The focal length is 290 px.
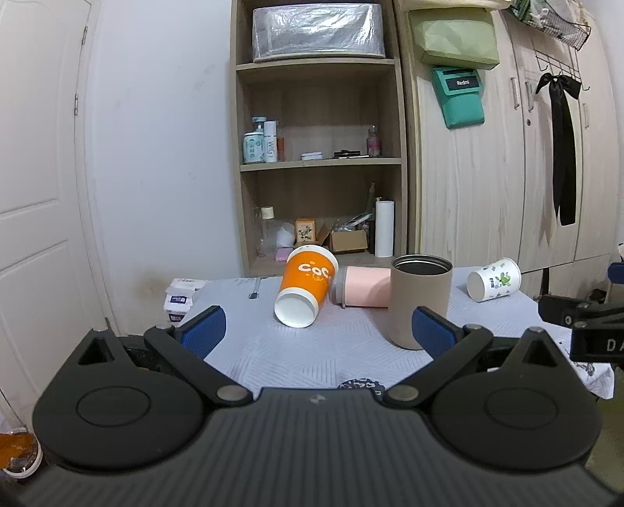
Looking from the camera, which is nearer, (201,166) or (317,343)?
(317,343)

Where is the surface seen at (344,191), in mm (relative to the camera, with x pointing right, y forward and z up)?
(112, 1109, 194)

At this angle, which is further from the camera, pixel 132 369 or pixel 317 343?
pixel 317 343

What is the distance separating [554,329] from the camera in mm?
320

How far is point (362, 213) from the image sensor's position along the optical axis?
109.4 centimetres

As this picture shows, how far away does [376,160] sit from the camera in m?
0.821

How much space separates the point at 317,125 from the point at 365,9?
486 millimetres

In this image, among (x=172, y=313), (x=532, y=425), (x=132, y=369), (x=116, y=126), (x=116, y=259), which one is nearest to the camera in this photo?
(x=532, y=425)

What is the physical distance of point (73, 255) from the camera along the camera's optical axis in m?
1.000

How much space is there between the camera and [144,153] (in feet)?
3.670

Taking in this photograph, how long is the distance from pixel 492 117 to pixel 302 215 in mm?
773

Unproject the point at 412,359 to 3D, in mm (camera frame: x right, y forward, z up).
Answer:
(119, 324, -145)

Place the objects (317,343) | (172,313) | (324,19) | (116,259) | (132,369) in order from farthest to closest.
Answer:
(116,259) → (172,313) → (324,19) → (317,343) → (132,369)

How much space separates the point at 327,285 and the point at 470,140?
631 millimetres

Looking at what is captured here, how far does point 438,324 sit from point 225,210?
118.6cm

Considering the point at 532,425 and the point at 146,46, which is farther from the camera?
the point at 146,46

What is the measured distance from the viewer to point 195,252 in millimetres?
1247

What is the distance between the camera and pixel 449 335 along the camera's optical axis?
9.9cm

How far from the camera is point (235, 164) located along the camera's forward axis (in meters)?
0.814

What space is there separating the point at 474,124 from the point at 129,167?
4.596 feet

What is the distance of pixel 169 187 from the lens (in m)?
1.168

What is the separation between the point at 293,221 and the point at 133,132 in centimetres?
86.8

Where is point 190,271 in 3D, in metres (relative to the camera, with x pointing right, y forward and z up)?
(-0.583, 1.272, -0.138)
